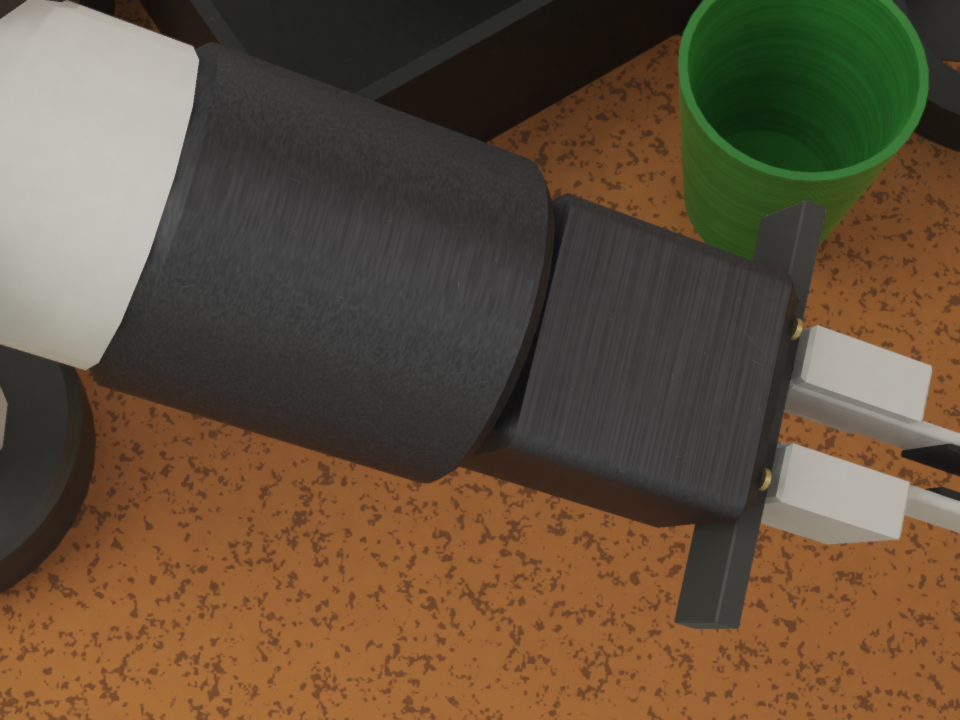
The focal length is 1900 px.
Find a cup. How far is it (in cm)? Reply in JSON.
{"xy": [791, 108], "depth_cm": 70.0}
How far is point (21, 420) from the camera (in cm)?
63.2
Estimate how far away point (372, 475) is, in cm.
66.3
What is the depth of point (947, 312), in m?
0.691
